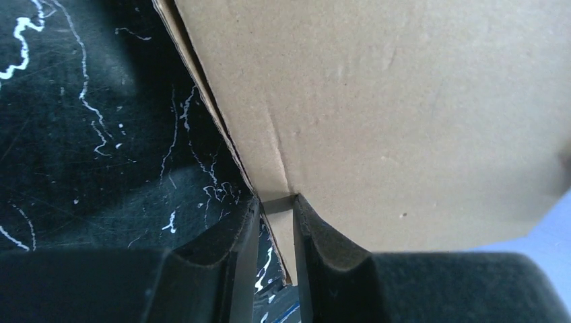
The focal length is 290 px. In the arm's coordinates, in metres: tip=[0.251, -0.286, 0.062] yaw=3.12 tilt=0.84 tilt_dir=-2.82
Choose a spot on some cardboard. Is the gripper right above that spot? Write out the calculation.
Cardboard: at (389, 102)
Going straight down, the gripper lands at: (220, 162)
Offset right in the picture: about 0.031 m
Offset up in the picture: about 0.054 m
Picture right, in the arm's axes = (cos(yaw), sin(yaw)) = (cos(3.12), sin(3.12)) = (-1.000, 0.022)
Picture up, in the arm's axes = (-sin(yaw), cos(yaw)) = (-0.022, -1.000)
Move = offset right * picture right + offset up * picture up = 0.031 * (-1.000, 0.022) + 0.054 * (-0.022, -1.000) = (-0.032, -0.053) m
Target = tip + move = (0.251, -0.286) + (-0.032, -0.053) = (0.219, -0.339) m
Length of the move = sqrt((-0.032)^2 + (-0.053)^2) = 0.062 m
Lined up (within 0.02 m)? 0.062 >= 0.02, so no
